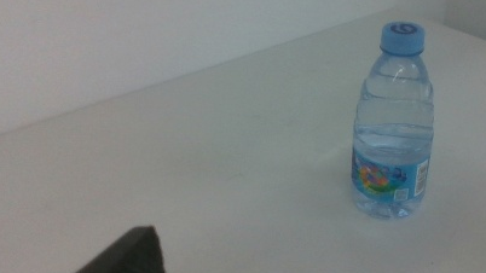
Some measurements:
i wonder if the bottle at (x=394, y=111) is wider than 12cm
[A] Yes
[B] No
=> [B] No
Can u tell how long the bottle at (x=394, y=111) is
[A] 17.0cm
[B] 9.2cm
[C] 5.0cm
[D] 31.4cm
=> [A] 17.0cm
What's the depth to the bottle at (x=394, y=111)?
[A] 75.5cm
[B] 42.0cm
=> [B] 42.0cm
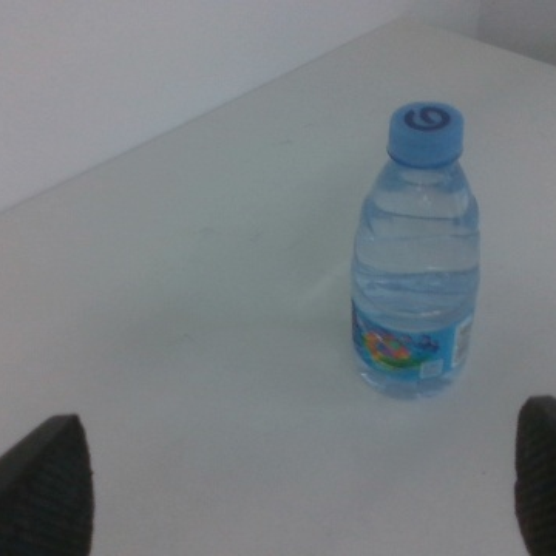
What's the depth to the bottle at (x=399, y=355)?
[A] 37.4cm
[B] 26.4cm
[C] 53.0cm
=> [A] 37.4cm
